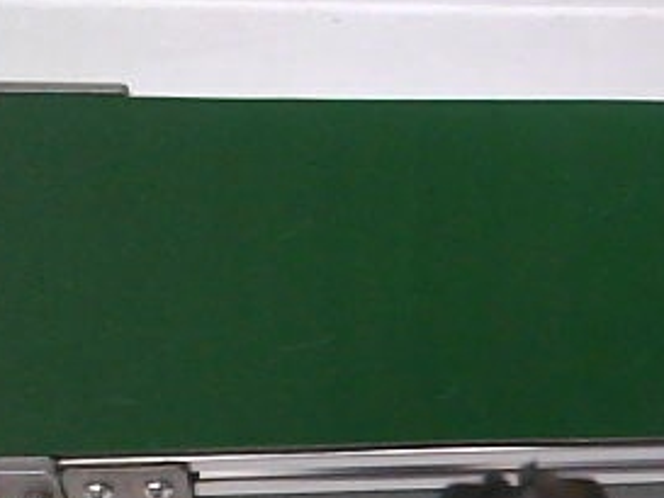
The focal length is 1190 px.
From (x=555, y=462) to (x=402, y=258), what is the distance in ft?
0.28

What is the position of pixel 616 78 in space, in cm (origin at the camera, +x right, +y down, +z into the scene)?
(13.1, -7.9, 54.1)

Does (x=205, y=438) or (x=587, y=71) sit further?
(x=587, y=71)

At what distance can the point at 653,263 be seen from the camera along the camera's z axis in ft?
1.23

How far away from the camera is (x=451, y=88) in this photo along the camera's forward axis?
1.769 ft

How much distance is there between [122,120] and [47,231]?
0.06 metres

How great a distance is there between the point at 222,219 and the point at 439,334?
0.272ft

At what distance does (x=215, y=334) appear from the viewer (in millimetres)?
361

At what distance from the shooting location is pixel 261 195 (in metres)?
0.40

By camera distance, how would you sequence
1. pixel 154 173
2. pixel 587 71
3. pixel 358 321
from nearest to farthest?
1. pixel 358 321
2. pixel 154 173
3. pixel 587 71

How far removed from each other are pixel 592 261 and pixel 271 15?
10.12 inches

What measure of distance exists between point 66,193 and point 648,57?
284 mm

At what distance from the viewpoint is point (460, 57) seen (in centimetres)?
55.5

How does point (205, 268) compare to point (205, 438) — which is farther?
point (205, 268)

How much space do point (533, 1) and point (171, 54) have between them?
0.17m

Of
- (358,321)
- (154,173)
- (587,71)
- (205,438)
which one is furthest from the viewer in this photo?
(587,71)

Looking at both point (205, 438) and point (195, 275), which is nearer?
point (205, 438)

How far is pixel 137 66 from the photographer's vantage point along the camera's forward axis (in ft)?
1.82

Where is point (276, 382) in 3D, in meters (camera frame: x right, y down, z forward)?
(-0.016, 0.038, 0.348)

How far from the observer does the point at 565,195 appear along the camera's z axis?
1.298 ft

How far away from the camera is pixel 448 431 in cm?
33.4

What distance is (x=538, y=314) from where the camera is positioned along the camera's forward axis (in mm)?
361

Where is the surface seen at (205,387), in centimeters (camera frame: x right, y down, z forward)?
(-3.5, 4.0, 34.8)
